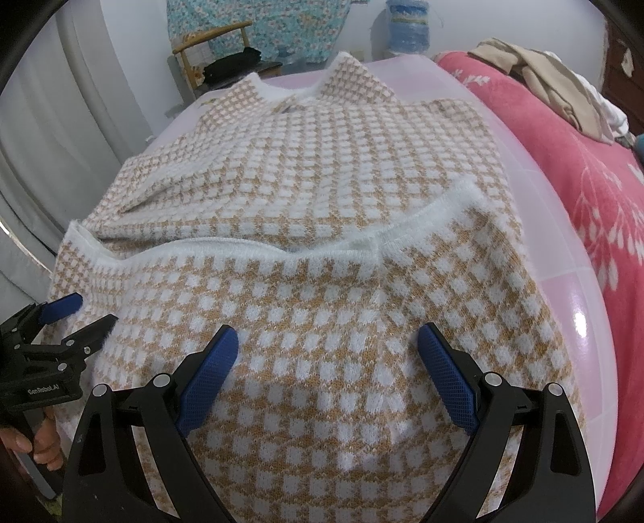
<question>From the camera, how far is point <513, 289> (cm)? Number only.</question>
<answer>9.5</answer>
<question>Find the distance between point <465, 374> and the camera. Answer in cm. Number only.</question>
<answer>7.5</answer>
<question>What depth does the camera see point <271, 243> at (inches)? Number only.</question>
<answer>5.1</answer>
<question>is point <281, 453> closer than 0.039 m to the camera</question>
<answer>no</answer>
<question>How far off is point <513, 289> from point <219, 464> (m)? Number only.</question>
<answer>0.164</answer>
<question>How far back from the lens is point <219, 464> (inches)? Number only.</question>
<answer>3.3</answer>
